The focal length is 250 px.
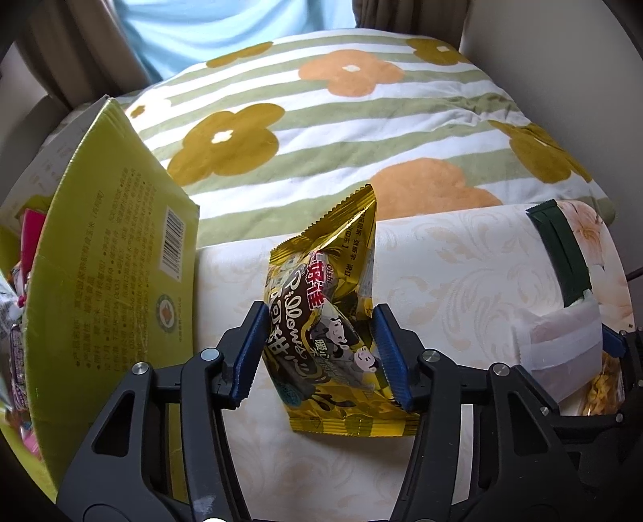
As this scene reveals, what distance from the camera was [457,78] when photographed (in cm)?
52.8

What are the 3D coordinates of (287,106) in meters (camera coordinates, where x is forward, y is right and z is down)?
(0.513, -0.081, -0.331)

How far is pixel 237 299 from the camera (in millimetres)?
153

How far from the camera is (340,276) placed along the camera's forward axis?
10.3 centimetres

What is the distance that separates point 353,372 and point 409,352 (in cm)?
2.6

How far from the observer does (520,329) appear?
0.124 metres

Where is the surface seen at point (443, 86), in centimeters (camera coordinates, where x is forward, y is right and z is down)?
(51.5, 33.6, -44.5)

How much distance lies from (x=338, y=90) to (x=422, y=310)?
0.574 m

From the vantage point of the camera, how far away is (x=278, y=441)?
4.47 inches

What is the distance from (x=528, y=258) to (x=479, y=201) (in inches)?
7.76

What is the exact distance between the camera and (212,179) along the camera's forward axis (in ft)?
1.418

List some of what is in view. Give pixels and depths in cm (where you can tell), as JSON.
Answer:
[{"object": "yellow-green cardboard box", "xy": [109, 281]}, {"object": "gold snack packet", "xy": [334, 321], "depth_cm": 9.1}, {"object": "cream tablecloth", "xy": [442, 273], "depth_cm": 14.7}]

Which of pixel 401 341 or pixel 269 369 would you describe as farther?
pixel 269 369

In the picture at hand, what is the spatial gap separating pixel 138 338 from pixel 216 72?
2.896 ft

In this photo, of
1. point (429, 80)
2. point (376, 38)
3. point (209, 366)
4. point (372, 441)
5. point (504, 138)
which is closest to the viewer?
point (209, 366)

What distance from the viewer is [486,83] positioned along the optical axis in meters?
0.497

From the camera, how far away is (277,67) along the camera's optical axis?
59.5 cm
